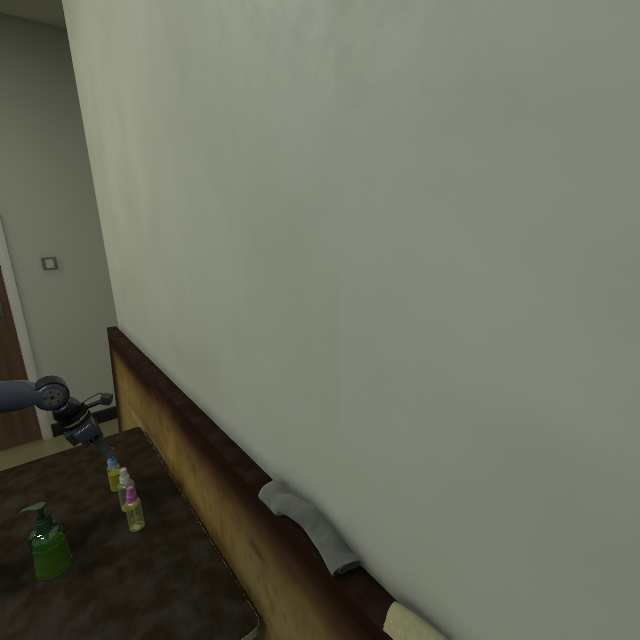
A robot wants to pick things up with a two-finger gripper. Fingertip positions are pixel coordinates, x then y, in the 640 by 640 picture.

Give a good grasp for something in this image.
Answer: [[32, 527], [56, 512]]

